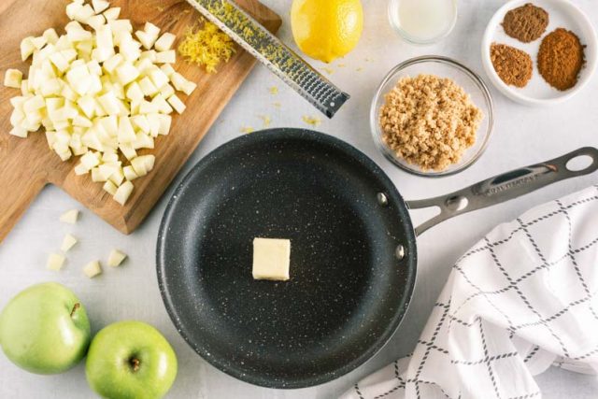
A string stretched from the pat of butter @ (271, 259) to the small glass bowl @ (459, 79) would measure 10.1 in.
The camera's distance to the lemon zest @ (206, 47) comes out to 36.8 in.
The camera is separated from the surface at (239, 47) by 37.2 in.
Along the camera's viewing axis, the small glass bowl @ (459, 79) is 38.4 in out.
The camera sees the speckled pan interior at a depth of 37.0 in.
